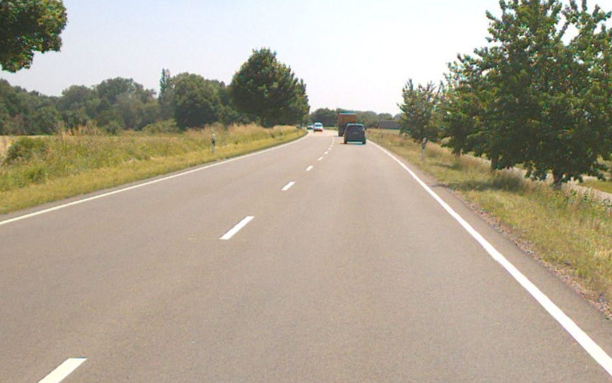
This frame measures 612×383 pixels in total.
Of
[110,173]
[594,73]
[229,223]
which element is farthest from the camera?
[110,173]

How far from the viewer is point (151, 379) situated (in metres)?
6.99

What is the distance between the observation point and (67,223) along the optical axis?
58.2 ft

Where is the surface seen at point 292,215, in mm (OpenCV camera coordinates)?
(-210, 388, 19602)

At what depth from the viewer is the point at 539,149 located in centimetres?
3161

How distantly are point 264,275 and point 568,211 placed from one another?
11.8 metres

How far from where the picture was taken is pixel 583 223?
20.0 meters

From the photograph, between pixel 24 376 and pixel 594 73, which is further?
pixel 594 73

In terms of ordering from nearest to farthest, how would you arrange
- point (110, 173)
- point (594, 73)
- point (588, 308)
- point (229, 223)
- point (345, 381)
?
point (345, 381) < point (588, 308) < point (229, 223) < point (594, 73) < point (110, 173)

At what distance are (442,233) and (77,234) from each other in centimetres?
514

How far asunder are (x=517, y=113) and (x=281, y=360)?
24139mm

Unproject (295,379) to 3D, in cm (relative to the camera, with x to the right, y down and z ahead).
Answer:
(-6, 108, 704)

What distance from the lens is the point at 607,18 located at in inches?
1269

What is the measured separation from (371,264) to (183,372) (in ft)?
18.3

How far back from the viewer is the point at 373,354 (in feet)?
25.7

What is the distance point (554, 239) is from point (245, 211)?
6272mm

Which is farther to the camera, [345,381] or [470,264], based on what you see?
[470,264]

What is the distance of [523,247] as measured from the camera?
47.8 feet

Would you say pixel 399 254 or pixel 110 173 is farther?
pixel 110 173

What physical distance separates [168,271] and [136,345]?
4.06 meters

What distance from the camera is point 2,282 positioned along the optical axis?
11.2 metres

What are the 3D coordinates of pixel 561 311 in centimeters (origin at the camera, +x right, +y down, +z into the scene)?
(214, 96, 952)

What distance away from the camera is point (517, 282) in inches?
444
